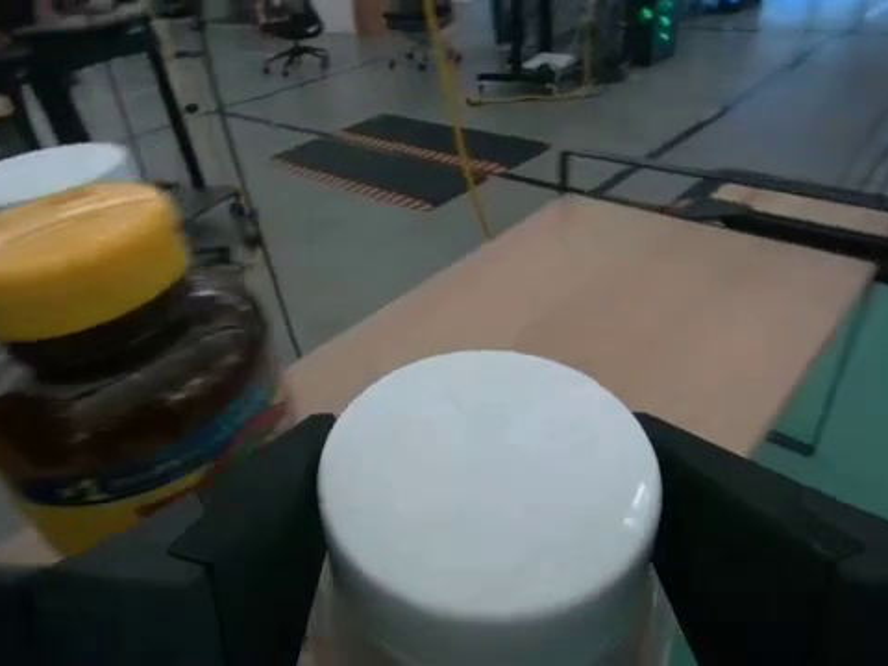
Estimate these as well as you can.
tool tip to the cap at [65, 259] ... 9.1 centimeters
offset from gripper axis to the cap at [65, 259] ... left 8.4 centimeters, then up 2.9 centimeters
